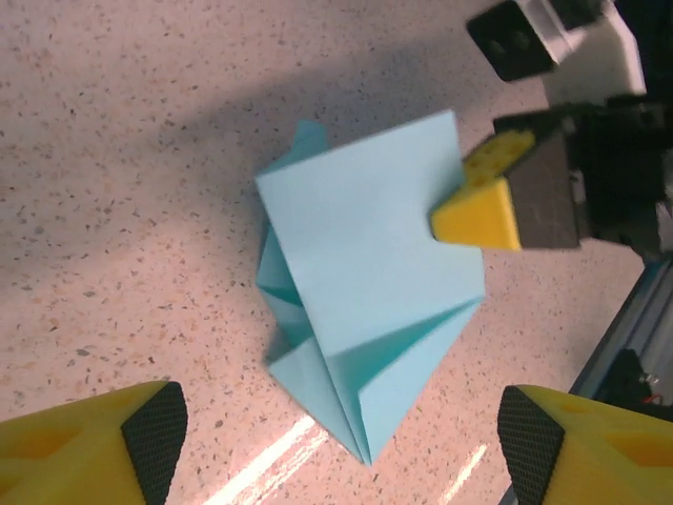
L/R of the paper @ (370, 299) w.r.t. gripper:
Right.
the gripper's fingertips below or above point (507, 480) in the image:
Above.
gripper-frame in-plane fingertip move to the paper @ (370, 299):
Right 0.5 inches; down 1.4 inches.
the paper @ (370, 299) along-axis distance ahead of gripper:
3.9 inches.
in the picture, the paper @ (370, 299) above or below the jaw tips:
Above.
